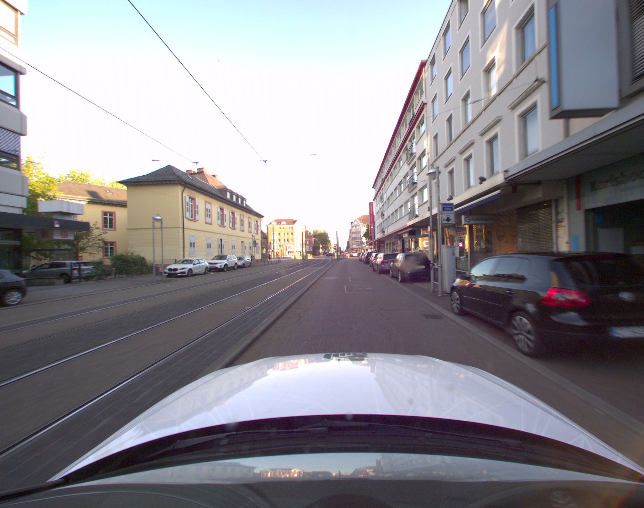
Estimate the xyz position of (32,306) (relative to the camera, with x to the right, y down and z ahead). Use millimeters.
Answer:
(-10595, 1906, 10814)

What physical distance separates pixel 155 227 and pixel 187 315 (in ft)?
82.5

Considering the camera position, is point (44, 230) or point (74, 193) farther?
point (74, 193)

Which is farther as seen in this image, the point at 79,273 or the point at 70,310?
the point at 79,273

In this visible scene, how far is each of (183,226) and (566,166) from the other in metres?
29.9

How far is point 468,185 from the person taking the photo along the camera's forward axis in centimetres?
1409

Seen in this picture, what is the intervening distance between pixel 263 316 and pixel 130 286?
1417 cm

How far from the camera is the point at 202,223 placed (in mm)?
32232

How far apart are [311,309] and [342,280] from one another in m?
7.43

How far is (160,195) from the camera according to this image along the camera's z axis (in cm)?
2802

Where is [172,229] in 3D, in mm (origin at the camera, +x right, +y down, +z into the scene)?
(-14660, -2438, 27919)

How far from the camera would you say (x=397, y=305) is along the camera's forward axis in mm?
7671

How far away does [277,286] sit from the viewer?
1210 centimetres

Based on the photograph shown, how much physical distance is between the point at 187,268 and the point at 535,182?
22.4m

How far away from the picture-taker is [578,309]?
120 inches

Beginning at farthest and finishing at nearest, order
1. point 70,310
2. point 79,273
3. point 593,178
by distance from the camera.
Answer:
point 79,273 → point 70,310 → point 593,178

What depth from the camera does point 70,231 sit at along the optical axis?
53.2 feet

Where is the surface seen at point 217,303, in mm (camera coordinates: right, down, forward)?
(-3120, 1481, 8460)

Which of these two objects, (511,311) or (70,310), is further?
(70,310)

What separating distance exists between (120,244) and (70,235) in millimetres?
26944

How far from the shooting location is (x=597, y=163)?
19.8 ft

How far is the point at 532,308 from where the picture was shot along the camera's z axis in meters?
3.48

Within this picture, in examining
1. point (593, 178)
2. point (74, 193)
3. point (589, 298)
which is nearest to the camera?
point (589, 298)
